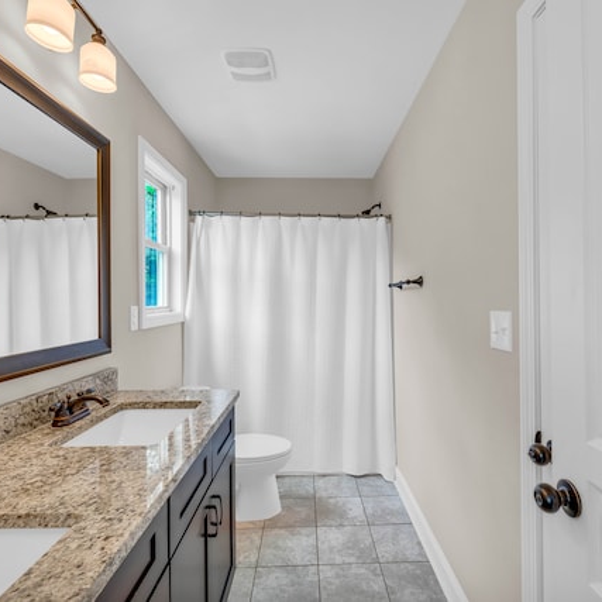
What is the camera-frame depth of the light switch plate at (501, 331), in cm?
125.6
